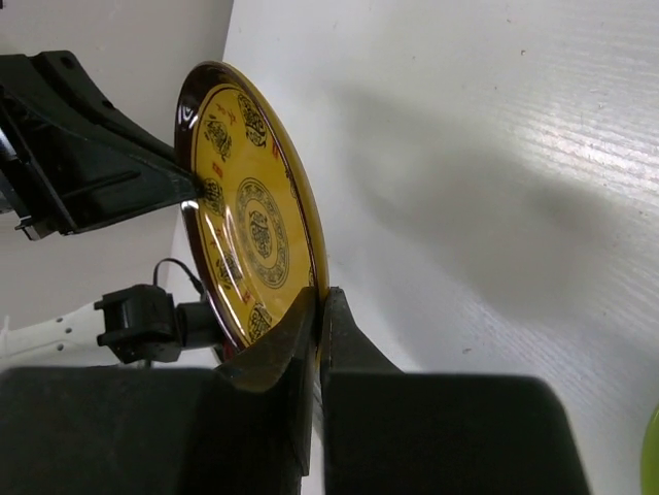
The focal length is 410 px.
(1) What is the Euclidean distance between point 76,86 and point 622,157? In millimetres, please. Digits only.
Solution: 296
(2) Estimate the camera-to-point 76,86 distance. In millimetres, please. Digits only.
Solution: 235
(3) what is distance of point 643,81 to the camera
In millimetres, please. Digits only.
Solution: 181
